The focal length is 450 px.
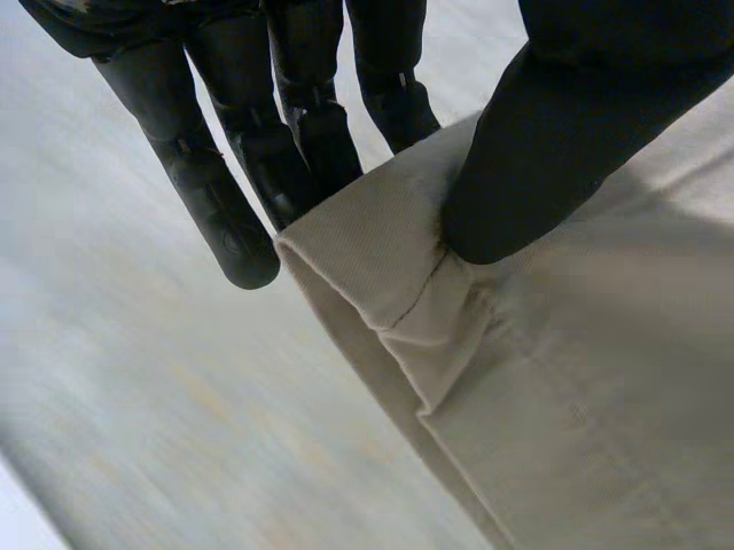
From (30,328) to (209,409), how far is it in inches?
11.05

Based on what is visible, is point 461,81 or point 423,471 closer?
point 423,471

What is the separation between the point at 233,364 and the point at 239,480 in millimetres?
134

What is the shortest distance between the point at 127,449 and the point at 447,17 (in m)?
0.727

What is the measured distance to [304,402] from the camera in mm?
534

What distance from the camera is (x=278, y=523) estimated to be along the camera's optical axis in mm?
503

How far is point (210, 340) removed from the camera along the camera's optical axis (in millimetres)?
565

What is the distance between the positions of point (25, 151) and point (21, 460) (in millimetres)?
439

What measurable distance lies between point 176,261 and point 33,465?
11.85 inches

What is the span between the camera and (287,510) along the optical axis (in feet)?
1.659

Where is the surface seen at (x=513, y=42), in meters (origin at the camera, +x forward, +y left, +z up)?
(0.626, -0.203, 0.331)

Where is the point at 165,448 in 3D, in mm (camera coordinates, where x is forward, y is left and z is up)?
(538, 244, -205)

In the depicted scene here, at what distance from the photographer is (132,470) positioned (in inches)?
21.10

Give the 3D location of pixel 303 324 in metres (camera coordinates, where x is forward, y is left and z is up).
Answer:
(0.556, 0.080, -0.057)

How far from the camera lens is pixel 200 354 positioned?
56.3cm

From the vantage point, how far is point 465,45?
0.638 meters

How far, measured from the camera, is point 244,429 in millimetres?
534

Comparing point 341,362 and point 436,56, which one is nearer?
point 341,362

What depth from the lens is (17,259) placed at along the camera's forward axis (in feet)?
2.048

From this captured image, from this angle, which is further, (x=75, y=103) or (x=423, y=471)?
(x=75, y=103)

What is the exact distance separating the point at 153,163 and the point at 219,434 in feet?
1.269
